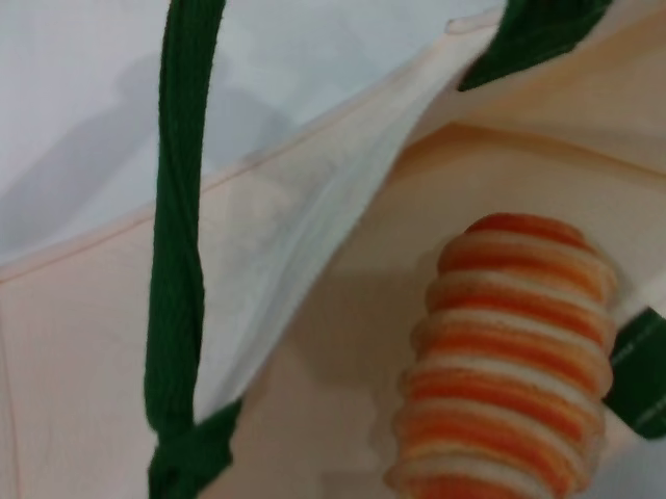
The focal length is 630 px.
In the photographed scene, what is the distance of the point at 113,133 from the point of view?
37.7 cm

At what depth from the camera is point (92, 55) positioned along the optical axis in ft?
1.402

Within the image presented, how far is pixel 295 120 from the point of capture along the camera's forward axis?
36.3cm

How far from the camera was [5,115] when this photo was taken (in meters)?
0.399

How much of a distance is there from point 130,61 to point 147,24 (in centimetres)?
3.9

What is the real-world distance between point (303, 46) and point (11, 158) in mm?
187

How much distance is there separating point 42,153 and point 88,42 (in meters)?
0.107

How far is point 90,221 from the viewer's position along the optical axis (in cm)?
33.9

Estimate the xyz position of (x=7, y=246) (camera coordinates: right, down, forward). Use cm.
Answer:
(-17.4, -0.2, 33.4)

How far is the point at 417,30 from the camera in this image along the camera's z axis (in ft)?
1.303

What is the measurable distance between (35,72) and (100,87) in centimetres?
5.4

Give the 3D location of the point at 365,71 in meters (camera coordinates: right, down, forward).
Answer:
(0.015, -0.108, 0.380)

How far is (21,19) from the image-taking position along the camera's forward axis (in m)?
0.463

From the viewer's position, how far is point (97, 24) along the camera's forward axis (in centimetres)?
44.8

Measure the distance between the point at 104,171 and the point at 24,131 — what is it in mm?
71

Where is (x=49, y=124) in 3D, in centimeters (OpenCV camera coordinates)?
(-17.8, -7.8, 38.9)

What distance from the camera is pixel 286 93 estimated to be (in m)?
0.377

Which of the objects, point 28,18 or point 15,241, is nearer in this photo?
point 15,241

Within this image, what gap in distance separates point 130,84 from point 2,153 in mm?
86
